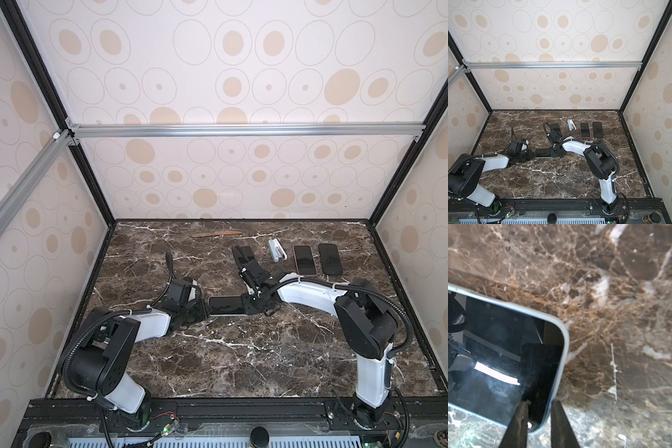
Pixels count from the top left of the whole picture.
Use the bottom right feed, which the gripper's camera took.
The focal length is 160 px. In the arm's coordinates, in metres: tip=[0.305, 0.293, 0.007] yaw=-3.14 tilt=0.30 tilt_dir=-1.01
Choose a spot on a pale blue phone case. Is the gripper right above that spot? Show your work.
Pale blue phone case: pixel (460, 290)
Where the gripper would land: (539, 403)
Error right in the image ≈ -0.048 m
Error up in the image ≈ 0.066 m
Image right, in the arm's axes = (cos(yaw), sin(yaw)) = (cos(-3.14), sin(-3.14)) = (-1.000, -0.002)
Image up, in the arm's axes = (-sin(yaw), cos(yaw)) = (0.002, -1.000)
Move = error right × image right + error up × image up = -0.048 × (-1.000, -0.002) + 0.066 × (0.002, -1.000) = (0.048, -0.066) m
Goal = tip + move = (0.305, 0.293) + (0.048, -0.066) = (0.353, 0.227) m
Distance to move = √(0.048² + (-0.066)²) = 0.082 m
Lined up (within 0.02 m)? 0.082 ≥ 0.02, so no
